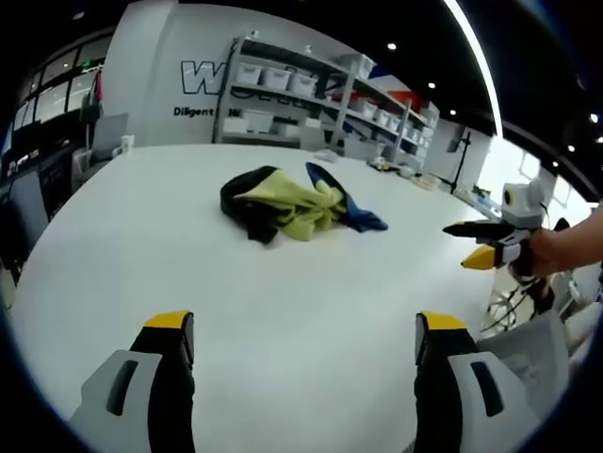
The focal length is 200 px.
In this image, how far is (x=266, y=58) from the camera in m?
1.95

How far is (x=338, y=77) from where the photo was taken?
2.41 metres

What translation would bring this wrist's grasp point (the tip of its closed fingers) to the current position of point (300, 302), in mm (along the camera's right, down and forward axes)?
(-3, 35, 88)

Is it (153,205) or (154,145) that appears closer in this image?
(153,205)

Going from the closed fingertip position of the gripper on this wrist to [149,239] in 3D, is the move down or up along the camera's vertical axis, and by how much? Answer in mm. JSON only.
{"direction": "up", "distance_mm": 31}

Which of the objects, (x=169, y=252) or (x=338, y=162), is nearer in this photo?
(x=169, y=252)

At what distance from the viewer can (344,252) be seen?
0.32 m

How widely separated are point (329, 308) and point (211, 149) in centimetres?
84.6

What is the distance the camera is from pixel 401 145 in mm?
4055

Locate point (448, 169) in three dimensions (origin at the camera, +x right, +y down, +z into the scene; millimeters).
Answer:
(3678, -1449, 4015)

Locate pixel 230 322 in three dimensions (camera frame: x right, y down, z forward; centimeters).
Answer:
(-7.3, 9.3, 16.8)

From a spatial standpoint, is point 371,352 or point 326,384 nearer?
point 326,384

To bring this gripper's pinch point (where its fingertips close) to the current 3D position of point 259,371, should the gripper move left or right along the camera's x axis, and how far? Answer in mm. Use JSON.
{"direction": "left", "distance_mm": 36}

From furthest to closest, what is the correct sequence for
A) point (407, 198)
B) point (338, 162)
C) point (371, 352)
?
1. point (338, 162)
2. point (407, 198)
3. point (371, 352)

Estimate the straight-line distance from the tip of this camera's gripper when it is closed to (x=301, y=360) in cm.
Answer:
7.5

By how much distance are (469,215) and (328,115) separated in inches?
105.15

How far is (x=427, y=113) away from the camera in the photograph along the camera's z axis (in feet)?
12.65

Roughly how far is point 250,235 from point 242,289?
0.335ft

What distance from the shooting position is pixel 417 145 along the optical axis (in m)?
3.82

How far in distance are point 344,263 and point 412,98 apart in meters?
5.48

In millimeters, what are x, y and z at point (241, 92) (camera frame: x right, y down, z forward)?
(-827, -1736, 2080)

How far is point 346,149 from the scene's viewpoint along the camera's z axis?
1499mm

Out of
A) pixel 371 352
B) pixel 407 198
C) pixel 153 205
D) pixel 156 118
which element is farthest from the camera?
pixel 156 118

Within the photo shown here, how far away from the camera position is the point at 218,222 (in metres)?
0.31

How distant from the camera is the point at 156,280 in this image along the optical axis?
177 mm

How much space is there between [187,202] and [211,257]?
0.565 ft

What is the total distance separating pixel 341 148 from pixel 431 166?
3483 mm
